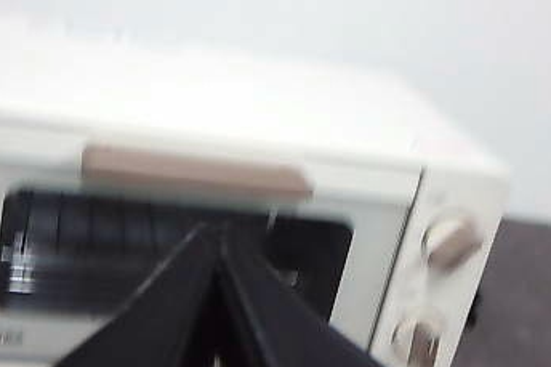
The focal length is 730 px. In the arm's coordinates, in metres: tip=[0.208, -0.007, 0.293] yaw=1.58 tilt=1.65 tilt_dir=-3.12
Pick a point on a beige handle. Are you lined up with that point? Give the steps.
Beige handle: at (103, 164)
Where the gripper would land if it went straight down: below the picture
Offset right in the picture ≈ -0.044 m
Offset up in the picture ≈ 0.279 m
Picture right, in the arm's axes = (cos(yaw), sin(yaw)) = (cos(1.58), sin(1.58)) = (-0.009, 1.000)
Picture up, in the arm's axes = (-sin(yaw), cos(yaw)) = (-1.000, -0.009)
Move = offset right × picture right + offset up × picture up = -0.044 × (-0.009, 1.000) + 0.279 × (-1.000, -0.009) = (-0.279, -0.047) m
New position = tip + move = (0.208, -0.007) + (-0.279, -0.047) = (-0.071, -0.054) m
Length of the move = √((-0.279)² + (-0.047)²) = 0.283 m
Lined up (within 0.02 m)? 0.283 ≥ 0.02, so no
